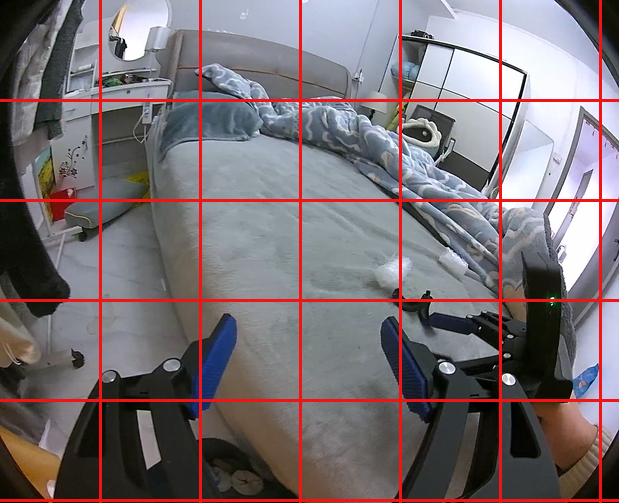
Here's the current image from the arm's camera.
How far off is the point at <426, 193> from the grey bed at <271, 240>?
47.5 centimeters

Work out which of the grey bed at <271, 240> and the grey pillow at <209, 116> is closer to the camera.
the grey bed

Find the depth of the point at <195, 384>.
6.6 centimeters

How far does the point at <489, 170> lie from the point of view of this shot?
152.9 centimeters

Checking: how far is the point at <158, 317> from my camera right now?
63.4 centimeters

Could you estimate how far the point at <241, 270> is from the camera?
30.2 centimeters

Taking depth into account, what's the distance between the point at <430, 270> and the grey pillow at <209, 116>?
90.4 centimeters

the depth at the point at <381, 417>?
17.6 centimeters

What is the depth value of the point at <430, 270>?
39.4 centimeters

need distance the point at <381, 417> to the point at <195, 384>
18.6 centimeters

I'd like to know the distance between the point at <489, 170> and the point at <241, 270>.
221.6 centimeters

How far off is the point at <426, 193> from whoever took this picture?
58.6 centimeters

